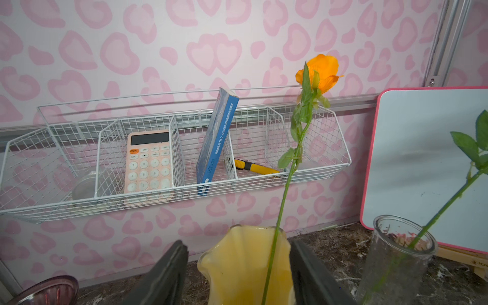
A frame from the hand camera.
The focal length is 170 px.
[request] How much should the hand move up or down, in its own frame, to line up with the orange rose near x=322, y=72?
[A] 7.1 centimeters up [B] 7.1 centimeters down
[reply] A
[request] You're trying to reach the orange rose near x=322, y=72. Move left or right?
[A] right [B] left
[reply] A
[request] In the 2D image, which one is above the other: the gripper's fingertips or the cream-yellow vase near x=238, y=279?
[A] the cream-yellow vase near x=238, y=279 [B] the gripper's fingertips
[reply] B
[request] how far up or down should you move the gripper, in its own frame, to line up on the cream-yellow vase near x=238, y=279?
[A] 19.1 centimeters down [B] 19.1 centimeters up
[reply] A
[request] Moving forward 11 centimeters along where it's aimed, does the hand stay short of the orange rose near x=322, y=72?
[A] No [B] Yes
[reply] B
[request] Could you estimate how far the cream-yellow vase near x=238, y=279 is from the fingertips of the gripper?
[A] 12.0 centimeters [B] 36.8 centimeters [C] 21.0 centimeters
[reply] C
